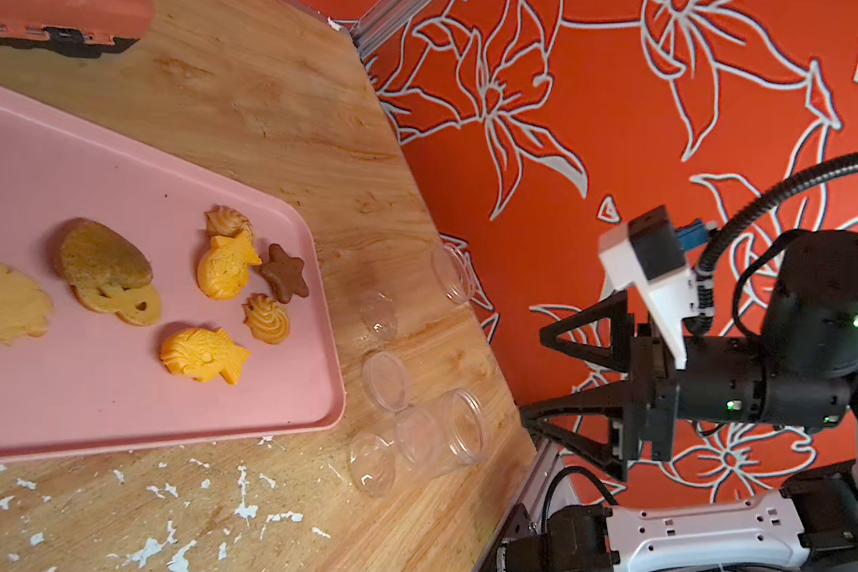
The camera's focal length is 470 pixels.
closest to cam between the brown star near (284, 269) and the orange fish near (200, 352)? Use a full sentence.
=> From the camera's viewpoint, the closer of the brown star near (284, 269) and the orange fish near (200, 352) is the orange fish.
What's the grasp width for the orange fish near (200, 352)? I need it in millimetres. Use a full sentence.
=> For the orange fish near (200, 352), the width is 36 millimetres.
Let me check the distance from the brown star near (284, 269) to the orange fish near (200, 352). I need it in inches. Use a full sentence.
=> The estimated distance from the orange fish near (200, 352) to the brown star near (284, 269) is 4.5 inches.
